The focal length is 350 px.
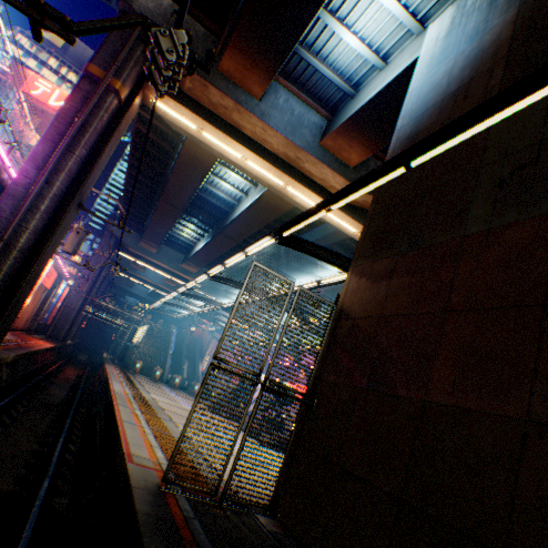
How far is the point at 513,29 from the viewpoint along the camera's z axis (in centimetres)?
828

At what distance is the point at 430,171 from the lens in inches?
328

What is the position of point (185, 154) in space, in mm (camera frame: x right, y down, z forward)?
(-5416, -7242, 21973)

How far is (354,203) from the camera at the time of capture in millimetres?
19155

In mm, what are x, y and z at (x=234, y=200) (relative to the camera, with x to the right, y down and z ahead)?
(-3111, -5707, 27992)

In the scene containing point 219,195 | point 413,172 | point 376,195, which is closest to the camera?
point 413,172

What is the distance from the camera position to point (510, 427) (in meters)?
4.33

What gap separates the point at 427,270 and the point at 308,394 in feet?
12.5

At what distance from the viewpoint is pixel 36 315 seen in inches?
1226

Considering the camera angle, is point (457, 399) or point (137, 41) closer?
point (457, 399)

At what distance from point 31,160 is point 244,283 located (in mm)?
9835

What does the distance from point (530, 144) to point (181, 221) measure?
33.1 m

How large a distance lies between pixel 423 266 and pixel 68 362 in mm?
33589

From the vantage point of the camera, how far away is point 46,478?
22.4ft

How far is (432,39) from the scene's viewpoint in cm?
1167

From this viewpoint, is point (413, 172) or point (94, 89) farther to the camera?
point (94, 89)

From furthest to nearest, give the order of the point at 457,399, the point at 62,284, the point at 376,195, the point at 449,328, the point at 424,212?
1. the point at 62,284
2. the point at 376,195
3. the point at 424,212
4. the point at 449,328
5. the point at 457,399

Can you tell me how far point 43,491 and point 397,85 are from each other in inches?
610

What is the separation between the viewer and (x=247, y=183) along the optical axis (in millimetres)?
24809

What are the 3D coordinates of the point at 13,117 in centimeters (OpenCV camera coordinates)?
(-3528, -2118, 4821)

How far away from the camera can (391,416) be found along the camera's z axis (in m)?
5.91

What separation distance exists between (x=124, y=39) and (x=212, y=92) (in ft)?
12.3
